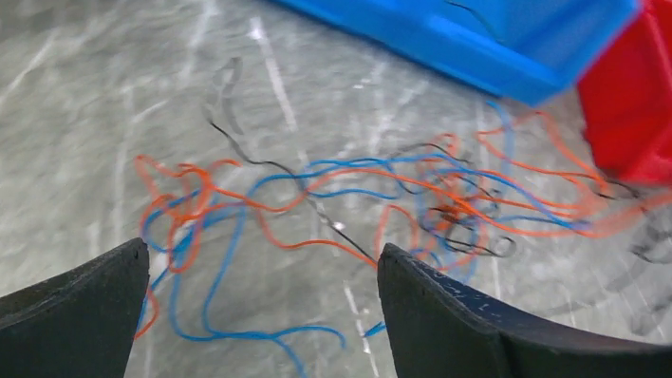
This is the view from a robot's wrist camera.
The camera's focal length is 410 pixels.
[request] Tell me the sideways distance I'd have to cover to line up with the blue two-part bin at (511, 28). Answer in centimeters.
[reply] 23.3 cm right
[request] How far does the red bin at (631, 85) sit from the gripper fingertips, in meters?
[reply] ~0.419 m
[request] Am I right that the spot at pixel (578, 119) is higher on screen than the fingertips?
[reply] yes
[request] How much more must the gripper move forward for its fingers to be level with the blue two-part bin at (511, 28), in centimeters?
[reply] ~30.9 cm
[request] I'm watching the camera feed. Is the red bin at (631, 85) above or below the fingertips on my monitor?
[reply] above
